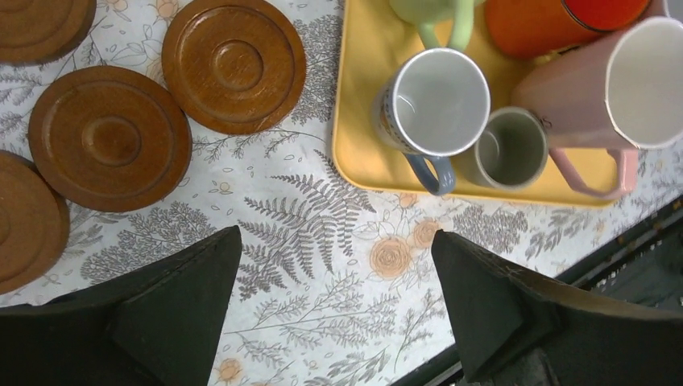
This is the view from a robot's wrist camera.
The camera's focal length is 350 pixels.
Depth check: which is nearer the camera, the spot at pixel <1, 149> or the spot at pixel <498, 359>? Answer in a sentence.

That would be the spot at pixel <498, 359>.

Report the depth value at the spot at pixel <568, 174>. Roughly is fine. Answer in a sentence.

I'd say 29 cm.

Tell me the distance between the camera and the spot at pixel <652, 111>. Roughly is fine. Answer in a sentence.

It's 24 cm away.

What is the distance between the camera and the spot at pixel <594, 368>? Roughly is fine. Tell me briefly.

About 6 cm from the camera.

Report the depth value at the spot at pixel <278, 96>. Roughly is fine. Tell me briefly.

Depth: 28 cm.

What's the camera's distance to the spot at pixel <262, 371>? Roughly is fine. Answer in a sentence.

It's 31 cm away.

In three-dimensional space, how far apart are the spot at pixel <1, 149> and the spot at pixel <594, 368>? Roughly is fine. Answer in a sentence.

The distance is about 36 cm.

